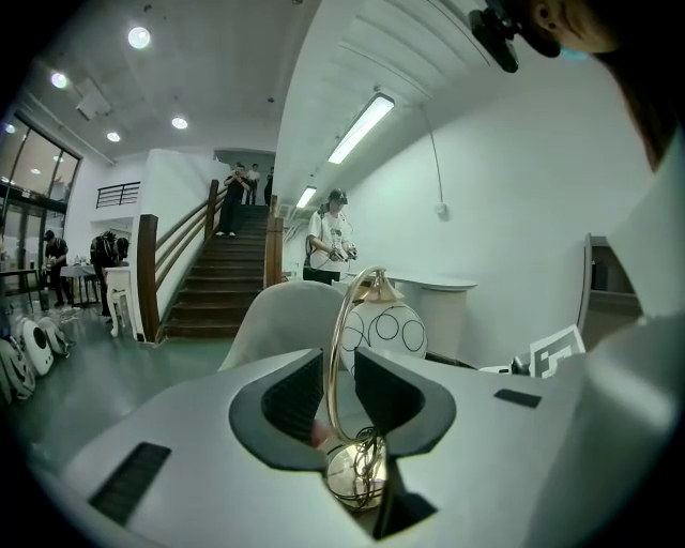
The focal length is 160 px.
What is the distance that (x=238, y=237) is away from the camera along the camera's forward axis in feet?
9.716

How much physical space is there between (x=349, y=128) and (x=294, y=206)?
10.042 ft

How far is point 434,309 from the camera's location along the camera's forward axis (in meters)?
0.838

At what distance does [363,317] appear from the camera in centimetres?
20.1

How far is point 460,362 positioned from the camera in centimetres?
100.9

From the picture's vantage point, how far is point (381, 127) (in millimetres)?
1628

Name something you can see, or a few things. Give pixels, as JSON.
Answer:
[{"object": "gold arc stem", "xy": [333, 369]}]

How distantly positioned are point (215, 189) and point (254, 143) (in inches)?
85.61

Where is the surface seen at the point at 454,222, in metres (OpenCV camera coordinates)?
(0.912, -0.389, 1.112)

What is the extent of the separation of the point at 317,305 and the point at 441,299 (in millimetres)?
732

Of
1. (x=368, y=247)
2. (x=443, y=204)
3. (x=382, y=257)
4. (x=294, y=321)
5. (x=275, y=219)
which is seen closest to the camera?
(x=294, y=321)

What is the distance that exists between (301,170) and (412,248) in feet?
7.993

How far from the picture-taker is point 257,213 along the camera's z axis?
12.579 feet

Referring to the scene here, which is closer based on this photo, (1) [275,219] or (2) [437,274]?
(2) [437,274]

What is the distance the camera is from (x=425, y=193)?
134.0 cm

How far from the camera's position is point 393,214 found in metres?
1.751

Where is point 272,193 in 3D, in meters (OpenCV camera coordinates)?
(-1.517, -1.737, 3.275)

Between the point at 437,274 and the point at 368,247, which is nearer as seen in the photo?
the point at 437,274
